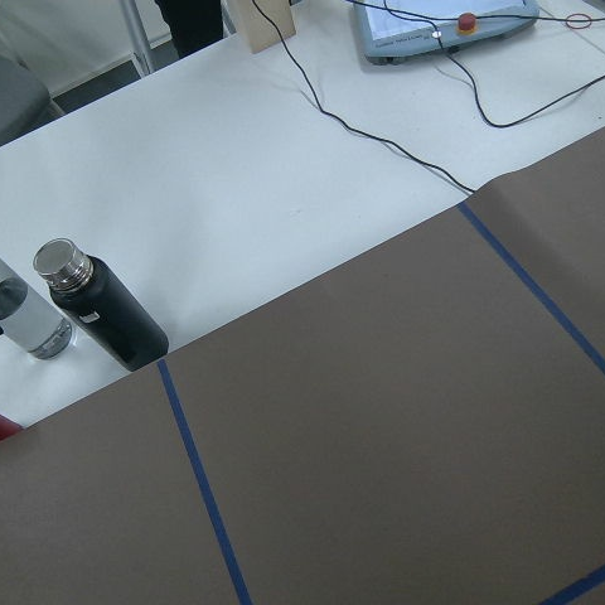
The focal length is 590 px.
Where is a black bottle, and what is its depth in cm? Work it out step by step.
Location: (85, 289)
Edges: (79, 324), (121, 282)
Apparent span = sqrt((121 - 79)^2 + (324 - 282)^2) = 59 px
Physical span ≈ 6.6 cm
Distance = focal length * physical span / apparent span = 590 * 6.6 / 59 = 66.0 cm
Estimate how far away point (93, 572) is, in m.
0.564
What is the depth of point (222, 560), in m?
0.547
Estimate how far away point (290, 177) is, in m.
0.929
